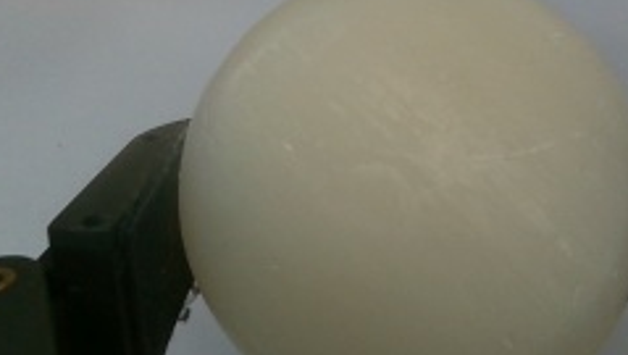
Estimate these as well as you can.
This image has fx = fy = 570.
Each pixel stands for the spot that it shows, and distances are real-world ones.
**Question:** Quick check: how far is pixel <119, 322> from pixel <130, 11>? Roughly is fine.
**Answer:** The distance from pixel <119, 322> to pixel <130, 11> is 5 inches.

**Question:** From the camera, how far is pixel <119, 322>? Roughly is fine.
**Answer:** The distance from the camera to pixel <119, 322> is 3 inches.

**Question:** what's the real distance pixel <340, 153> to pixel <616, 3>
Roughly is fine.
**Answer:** Taking depth into account, pixel <340, 153> and pixel <616, 3> are 4 inches apart.

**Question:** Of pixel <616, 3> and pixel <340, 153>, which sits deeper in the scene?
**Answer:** When pixel <616, 3> and pixel <340, 153> are compared by camera distance, the farther is pixel <616, 3>.

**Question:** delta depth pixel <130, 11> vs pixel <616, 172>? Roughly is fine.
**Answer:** The depth gap between pixel <616, 172> and the farther pixel <130, 11> is 4 inches.

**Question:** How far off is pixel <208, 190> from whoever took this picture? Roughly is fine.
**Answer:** Pixel <208, 190> has a depth from the camera of 3 inches.

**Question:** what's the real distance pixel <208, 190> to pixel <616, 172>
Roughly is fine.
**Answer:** The direct distance between pixel <208, 190> and pixel <616, 172> works out to 2 inches.

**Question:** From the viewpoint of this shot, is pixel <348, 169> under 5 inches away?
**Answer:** Yes

